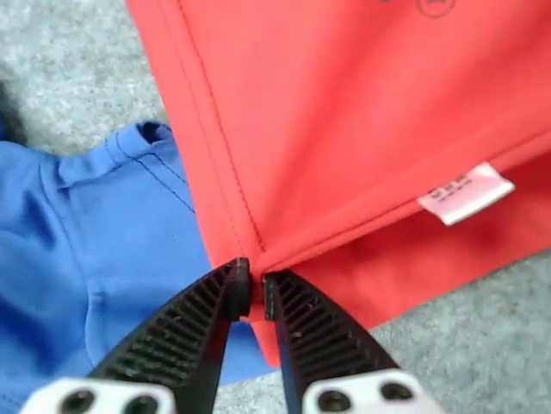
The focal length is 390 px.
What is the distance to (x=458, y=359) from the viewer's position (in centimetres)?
13.6

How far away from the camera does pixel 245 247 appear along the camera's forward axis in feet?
0.42

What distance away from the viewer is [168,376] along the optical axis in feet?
0.27

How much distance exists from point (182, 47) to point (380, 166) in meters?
0.08

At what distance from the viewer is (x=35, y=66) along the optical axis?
0.501 ft

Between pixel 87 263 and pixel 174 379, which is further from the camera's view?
pixel 87 263

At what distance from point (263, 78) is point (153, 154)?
0.159 feet

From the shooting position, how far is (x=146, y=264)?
0.497 feet

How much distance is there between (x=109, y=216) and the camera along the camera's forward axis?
15.0 cm

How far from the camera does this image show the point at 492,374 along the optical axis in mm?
134

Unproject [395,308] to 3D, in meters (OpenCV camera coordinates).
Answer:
(0.043, 0.035, 0.131)

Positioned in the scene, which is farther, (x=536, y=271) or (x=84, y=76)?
(x=84, y=76)

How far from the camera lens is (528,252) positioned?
4.78 inches

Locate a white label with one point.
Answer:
(464, 191)

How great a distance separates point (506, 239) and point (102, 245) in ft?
0.46

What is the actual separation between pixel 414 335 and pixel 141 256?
0.10m

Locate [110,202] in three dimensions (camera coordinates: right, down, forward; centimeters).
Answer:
(-5.9, 0.0, 14.9)

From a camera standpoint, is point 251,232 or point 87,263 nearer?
point 251,232
